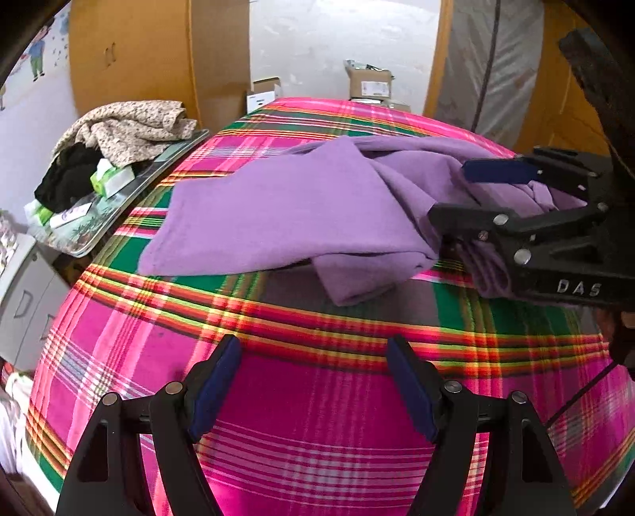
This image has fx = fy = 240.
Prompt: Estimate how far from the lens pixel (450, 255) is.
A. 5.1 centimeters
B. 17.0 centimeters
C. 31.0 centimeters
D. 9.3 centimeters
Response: B

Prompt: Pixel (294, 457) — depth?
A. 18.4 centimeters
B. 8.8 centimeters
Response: B

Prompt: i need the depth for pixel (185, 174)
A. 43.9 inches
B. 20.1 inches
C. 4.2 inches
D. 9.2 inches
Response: D

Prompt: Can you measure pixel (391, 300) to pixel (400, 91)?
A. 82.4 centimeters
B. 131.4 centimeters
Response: B

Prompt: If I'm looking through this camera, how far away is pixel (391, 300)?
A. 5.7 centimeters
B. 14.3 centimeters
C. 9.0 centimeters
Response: B

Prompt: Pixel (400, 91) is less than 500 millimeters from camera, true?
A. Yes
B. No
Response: B

